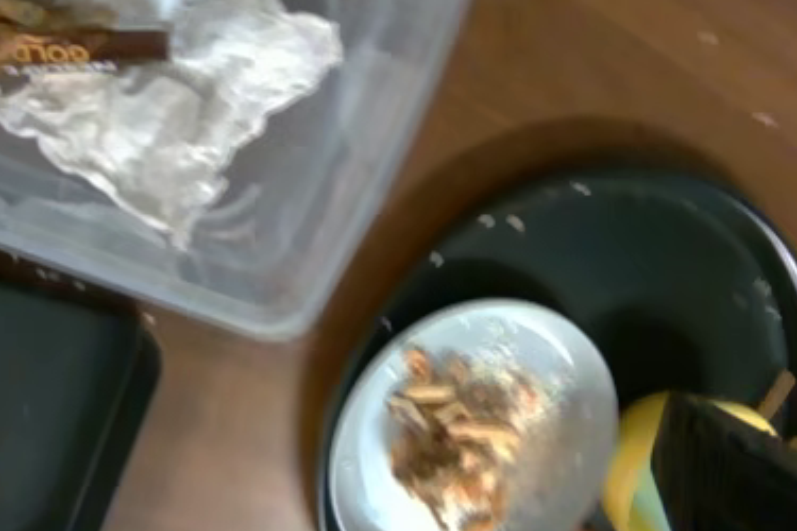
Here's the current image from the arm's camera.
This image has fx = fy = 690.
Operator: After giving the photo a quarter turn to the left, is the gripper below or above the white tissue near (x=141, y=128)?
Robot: above
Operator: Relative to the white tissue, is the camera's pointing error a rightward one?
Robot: yes
